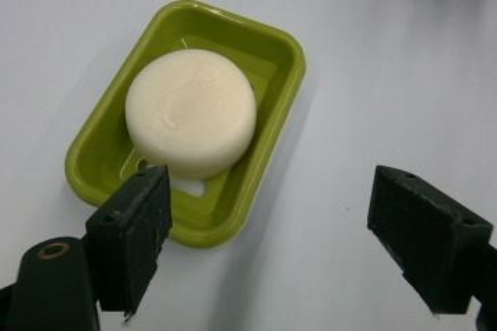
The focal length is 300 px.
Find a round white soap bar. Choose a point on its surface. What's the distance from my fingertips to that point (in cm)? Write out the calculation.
Where the fingertips would meet: pixel (270, 185), depth ≈ 11.4 cm
Round white soap bar: pixel (189, 98), depth ≈ 14.6 cm
Forward = object depth - fingertip depth = 14.6 - 11.4 = 3.2 cm
Right of the fingertips ≈ -3.6 cm
Down from the fingertips ≈ -4.0 cm
Total distance = sqrt(forward^2 + right^2 + down^2) = sqrt(3.2^2 + (-3.6)^2 + (-4.0)^2) = 6.3 cm
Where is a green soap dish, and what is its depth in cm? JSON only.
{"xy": [189, 24], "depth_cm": 18.7}
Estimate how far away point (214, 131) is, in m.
0.143
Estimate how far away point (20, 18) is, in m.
0.212
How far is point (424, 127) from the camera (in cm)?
19.9
